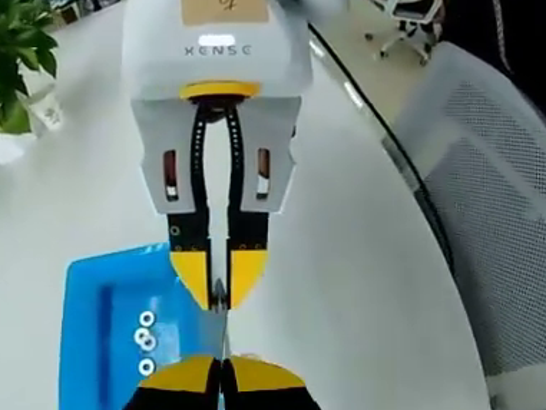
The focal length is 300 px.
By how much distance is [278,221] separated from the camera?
31.8 centimetres

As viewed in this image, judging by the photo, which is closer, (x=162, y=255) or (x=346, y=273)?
(x=162, y=255)

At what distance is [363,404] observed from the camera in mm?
206

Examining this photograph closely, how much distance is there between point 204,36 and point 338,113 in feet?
1.216

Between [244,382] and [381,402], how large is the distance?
192 millimetres

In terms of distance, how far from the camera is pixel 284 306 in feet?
0.867

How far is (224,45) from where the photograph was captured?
0.250ft

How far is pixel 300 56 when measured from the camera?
8.8cm

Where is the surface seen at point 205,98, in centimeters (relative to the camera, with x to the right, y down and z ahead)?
(-2.1, -3.6, 9.4)

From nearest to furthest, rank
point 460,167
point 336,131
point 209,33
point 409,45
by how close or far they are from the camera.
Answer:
1. point 209,33
2. point 460,167
3. point 336,131
4. point 409,45

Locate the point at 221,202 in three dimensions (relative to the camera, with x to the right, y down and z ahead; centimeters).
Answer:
(-5.8, -0.3, 33.7)

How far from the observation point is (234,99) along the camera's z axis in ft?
0.322

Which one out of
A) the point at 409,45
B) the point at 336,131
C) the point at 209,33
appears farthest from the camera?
the point at 409,45

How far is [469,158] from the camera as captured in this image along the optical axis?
11.67 inches

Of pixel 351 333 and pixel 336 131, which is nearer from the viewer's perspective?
pixel 351 333

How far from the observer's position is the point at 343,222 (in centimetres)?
31.2

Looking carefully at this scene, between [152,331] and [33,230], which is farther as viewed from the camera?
[33,230]

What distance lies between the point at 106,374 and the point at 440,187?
0.431 metres

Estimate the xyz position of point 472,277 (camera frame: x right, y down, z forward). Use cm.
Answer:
(22.8, 7.5, 28.0)

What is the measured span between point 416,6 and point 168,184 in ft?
7.432

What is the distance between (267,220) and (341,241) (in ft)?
0.511

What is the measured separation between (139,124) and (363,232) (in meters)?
0.240

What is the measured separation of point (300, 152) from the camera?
0.375 meters
